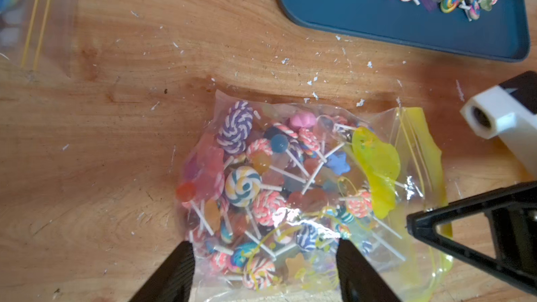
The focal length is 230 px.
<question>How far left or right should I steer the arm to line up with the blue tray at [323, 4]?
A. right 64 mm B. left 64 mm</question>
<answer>A</answer>
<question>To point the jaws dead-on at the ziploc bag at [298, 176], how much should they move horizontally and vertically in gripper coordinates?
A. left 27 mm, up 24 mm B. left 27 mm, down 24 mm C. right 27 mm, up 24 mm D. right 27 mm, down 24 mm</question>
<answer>D</answer>
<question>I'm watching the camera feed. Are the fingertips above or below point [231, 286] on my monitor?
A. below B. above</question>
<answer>B</answer>
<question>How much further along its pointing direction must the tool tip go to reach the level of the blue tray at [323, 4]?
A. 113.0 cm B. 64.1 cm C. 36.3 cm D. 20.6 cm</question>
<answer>D</answer>
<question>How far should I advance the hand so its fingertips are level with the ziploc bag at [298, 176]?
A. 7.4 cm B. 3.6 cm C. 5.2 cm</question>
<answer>A</answer>
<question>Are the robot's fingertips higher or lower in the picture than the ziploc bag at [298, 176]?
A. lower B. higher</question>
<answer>A</answer>
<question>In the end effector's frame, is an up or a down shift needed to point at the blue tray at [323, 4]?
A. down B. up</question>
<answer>B</answer>
